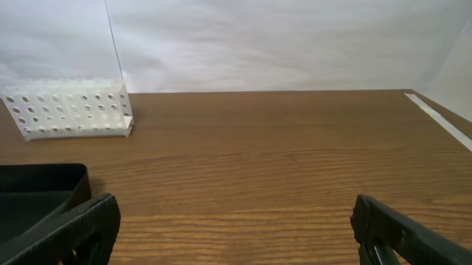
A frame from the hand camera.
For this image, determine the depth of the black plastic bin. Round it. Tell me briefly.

Looks like 31cm.

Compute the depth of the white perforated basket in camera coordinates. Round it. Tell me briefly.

Close to 41cm.

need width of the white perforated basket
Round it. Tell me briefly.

Roughly 10cm.

